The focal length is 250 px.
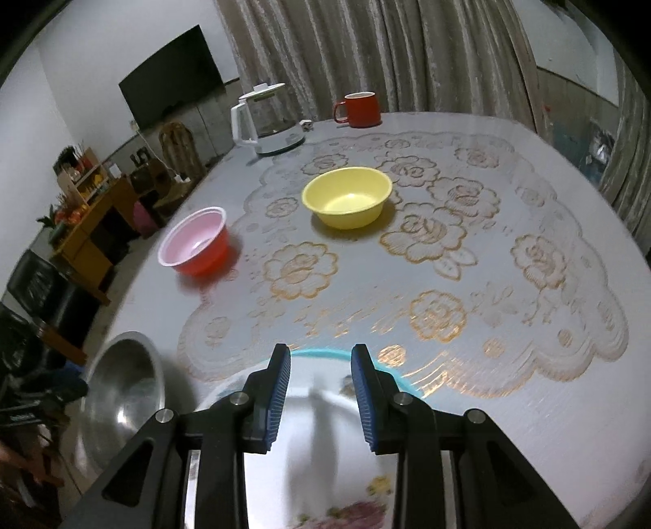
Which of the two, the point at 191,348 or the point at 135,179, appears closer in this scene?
the point at 191,348

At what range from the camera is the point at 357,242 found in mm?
289

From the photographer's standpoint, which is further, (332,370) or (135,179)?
(135,179)

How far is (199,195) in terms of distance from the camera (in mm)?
513

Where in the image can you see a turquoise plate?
[391, 372]

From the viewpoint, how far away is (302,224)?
0.335m

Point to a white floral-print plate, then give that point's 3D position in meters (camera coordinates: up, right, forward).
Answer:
(326, 460), at (-0.125, 0.004, 0.145)

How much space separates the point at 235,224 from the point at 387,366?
1.032ft

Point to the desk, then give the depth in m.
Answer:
[529, 346], 0.162 m

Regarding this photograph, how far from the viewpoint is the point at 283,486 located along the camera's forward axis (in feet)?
0.445

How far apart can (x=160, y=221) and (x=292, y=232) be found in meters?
2.587

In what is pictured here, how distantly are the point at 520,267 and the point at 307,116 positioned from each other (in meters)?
1.786

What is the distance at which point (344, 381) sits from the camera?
0.521ft

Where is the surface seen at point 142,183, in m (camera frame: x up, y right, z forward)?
(1.023, -1.817, 1.924)

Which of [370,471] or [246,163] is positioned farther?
[246,163]

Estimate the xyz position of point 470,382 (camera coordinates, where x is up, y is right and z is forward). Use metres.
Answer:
(-0.080, 0.122, 0.164)

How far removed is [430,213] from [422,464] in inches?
11.91

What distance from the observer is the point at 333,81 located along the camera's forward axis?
1.246m

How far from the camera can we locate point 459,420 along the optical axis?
6.7cm

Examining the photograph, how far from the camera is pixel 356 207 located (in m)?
0.330
